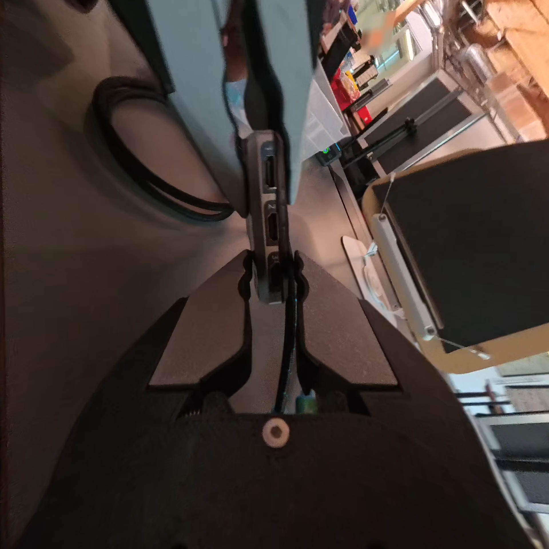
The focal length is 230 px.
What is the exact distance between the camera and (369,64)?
157.66 inches

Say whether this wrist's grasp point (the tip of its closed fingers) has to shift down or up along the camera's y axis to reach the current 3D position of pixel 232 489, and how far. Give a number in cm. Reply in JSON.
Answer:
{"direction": "down", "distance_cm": 5.3}

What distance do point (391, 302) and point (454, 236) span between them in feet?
0.916

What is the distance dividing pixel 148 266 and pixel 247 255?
0.070 meters

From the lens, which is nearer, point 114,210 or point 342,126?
point 114,210

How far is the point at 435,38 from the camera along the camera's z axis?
4.827 metres

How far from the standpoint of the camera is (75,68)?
0.158m

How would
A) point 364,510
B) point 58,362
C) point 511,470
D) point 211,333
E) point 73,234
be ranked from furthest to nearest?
point 511,470
point 73,234
point 58,362
point 211,333
point 364,510

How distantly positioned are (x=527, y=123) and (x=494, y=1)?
2222mm

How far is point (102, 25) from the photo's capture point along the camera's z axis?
0.191m

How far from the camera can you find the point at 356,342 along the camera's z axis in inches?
3.00

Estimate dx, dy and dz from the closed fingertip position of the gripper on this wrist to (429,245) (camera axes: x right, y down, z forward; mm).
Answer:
(249, -33, 216)

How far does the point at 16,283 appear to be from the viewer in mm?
100

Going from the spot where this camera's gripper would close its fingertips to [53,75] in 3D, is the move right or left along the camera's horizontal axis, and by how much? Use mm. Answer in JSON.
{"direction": "left", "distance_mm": 139}

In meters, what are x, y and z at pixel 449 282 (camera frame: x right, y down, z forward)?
(0.270, 0.012, 0.357)

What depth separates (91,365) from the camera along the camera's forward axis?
109 mm

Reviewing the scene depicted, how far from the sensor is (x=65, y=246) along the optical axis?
0.118m

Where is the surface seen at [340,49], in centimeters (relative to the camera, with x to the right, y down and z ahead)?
(59.6, -203.6, 208.2)

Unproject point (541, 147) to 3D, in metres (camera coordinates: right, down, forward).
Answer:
(0.476, -0.226, 0.410)

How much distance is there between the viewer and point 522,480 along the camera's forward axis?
2.070ft

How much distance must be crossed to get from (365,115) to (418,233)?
3093 mm

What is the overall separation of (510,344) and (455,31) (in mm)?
7627

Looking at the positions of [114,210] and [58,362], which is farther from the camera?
[114,210]

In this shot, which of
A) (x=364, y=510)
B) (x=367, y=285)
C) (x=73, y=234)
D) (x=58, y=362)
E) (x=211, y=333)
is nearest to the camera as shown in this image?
(x=364, y=510)

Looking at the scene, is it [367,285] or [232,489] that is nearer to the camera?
[232,489]

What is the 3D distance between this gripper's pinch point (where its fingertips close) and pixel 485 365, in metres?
0.396

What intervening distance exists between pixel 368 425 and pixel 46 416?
0.403ft
